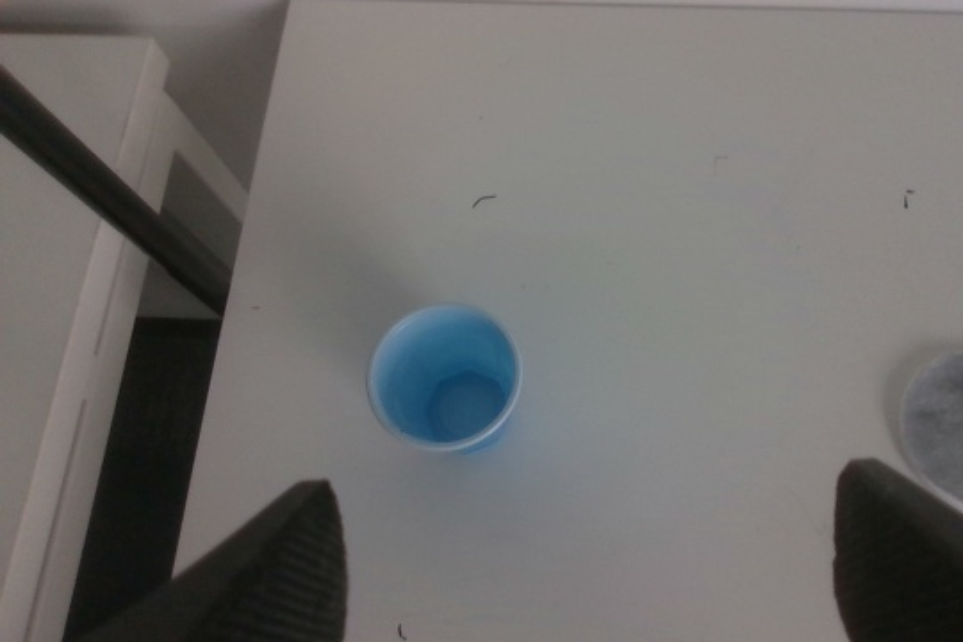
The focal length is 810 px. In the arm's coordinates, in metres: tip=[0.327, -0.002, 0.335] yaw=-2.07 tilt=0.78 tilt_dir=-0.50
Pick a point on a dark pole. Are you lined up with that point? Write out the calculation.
Dark pole: at (32, 127)
Going straight down, the gripper lands at: (598, 618)
Error right in the image ≈ -0.211 m
Error up in the image ≈ 0.182 m
Image right, in the arm's axes = (cos(yaw), sin(yaw)) = (cos(-2.07), sin(-2.07)) = (-0.479, -0.878)
Image up, in the arm's axes = (-sin(yaw), cos(yaw)) = (0.878, -0.479)
Move = error right × image right + error up × image up = -0.211 × (-0.479, -0.878) + 0.182 × (0.878, -0.479) = (0.261, 0.098) m
Target = tip + move = (0.327, -0.002) + (0.261, 0.098) = (0.588, 0.096) m
Length of the move = √(0.261² + 0.098²) = 0.279 m
Lined up (within 0.02 m)? 0.279 ≥ 0.02, so no
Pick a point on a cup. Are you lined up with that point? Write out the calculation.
Cup: at (446, 357)
Going straight down, the gripper lands at: (598, 618)
Error right in the image ≈ -0.072 m
Error up in the image ≈ 0.130 m
Image right, in the arm's axes = (cos(yaw), sin(yaw)) = (cos(-2.07), sin(-2.07)) = (-0.479, -0.878)
Image up, in the arm's axes = (-sin(yaw), cos(yaw)) = (0.878, -0.479)
Move = error right × image right + error up × image up = -0.072 × (-0.479, -0.878) + 0.130 × (0.878, -0.479) = (0.149, 0.001) m
Target = tip + move = (0.327, -0.002) + (0.149, 0.001) = (0.476, -0.001) m
Length of the move = √(0.149² + 0.001²) = 0.149 m
Lined up (within 0.02 m)? 0.149 ≥ 0.02, so no
